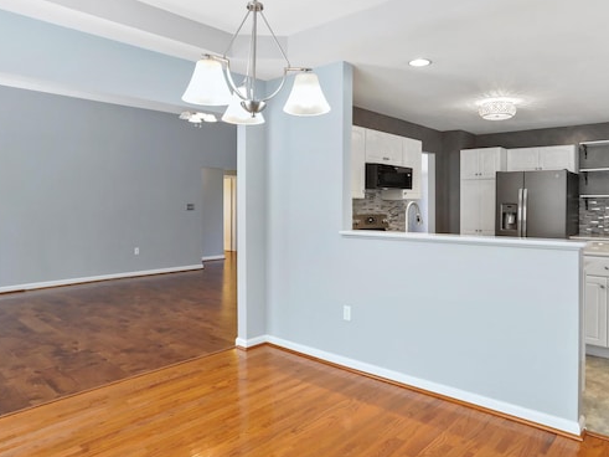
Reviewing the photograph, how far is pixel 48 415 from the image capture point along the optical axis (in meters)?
2.79

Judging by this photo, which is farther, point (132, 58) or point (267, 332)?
point (267, 332)

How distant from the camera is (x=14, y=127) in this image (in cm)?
635

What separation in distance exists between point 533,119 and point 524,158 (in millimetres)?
747

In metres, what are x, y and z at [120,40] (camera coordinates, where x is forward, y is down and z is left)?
(3.07, -1.29, 1.25)

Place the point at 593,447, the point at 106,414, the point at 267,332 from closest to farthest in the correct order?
the point at 593,447 → the point at 106,414 → the point at 267,332

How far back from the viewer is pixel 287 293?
3.86 metres

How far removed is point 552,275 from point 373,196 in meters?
3.30

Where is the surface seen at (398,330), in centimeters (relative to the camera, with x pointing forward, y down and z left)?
(313, 72, -68)

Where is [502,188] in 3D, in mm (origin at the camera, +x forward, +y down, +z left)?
(5767, -548, -2693)

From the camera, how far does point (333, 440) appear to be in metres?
2.40

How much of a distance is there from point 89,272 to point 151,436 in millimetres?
5369

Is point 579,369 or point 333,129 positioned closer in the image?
point 579,369

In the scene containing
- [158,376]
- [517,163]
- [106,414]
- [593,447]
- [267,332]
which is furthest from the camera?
[517,163]

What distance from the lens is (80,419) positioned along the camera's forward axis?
2.73 metres

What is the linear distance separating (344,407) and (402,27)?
2.40 meters

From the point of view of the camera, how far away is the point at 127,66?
124 inches

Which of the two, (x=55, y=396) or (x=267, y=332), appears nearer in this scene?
(x=55, y=396)

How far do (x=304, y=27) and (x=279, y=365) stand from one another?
2.56 m

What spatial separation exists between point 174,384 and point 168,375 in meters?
0.19

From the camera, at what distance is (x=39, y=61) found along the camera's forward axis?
277cm

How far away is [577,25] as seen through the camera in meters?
2.57

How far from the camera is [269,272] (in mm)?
3982
